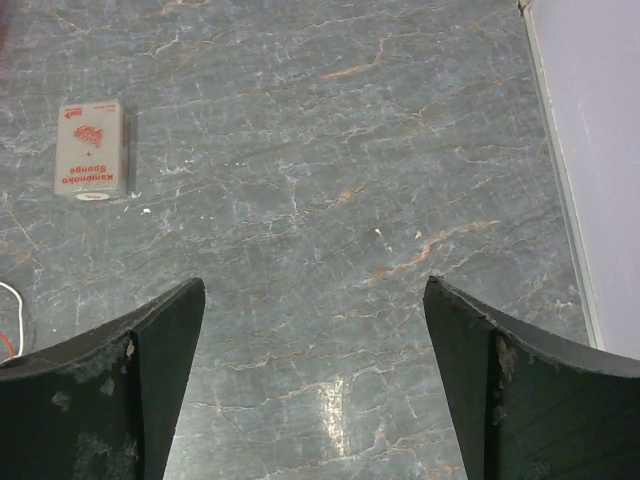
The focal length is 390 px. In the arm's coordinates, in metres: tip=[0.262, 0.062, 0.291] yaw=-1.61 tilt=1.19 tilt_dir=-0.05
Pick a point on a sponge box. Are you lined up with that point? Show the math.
Sponge box: pixel (92, 154)
Going straight down, the gripper lands at: (305, 337)
Error right in the image ≈ -0.237 m
Error up in the image ≈ 0.197 m
Image right, in the arm's axes = (cos(yaw), sin(yaw)) = (cos(-1.61), sin(-1.61)) = (-0.039, -0.999)
Image up, in the arm's axes = (-sin(yaw), cos(yaw)) = (0.999, -0.039)
Move = error right * image right + error up * image up = -0.237 * (-0.039, -0.999) + 0.197 * (0.999, -0.039) = (0.206, 0.229) m
Target = tip + move = (0.262, 0.062) + (0.206, 0.229) = (0.468, 0.291) m
Length of the move = sqrt(0.206^2 + 0.229^2) = 0.308 m
Lined up (within 0.02 m)? 0.308 >= 0.02, so no
